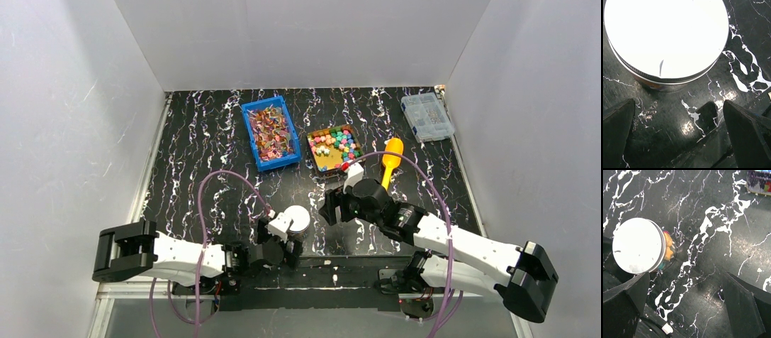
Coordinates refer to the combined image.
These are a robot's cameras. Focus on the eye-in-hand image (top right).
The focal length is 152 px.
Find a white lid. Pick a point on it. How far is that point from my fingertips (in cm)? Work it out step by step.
Where the fingertips would meet: pixel (678, 103), depth ≈ 14.9 cm
White lid: pixel (666, 38), depth ≈ 9.5 cm
Ahead = object depth - fingertip depth = 9.5 - 14.9 = -5.4 cm
Right of the fingertips ≈ -0.6 cm
Down from the fingertips ≈ -4.7 cm
Distance = √(ahead² + right² + down²) = √((-5.4)² + (-0.6)² + (-4.7)²) = 7.2 cm
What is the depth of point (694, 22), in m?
0.100
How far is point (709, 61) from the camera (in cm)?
9.7
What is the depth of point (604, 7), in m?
0.163
